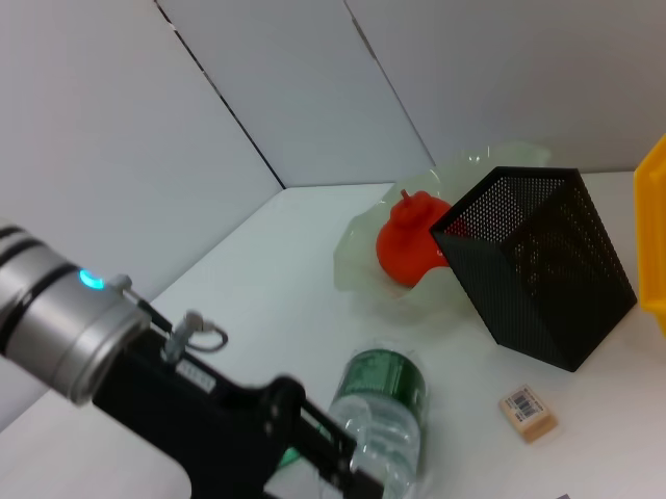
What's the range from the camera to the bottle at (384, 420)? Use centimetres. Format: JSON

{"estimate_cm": 38.4}

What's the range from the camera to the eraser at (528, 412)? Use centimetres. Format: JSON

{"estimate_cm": 38.4}

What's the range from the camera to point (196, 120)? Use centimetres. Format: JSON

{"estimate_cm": 100.3}

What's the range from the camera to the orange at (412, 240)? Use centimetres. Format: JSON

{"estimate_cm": 56.8}

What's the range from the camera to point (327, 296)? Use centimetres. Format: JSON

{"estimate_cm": 67.2}

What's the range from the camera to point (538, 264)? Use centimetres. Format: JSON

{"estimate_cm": 37.8}

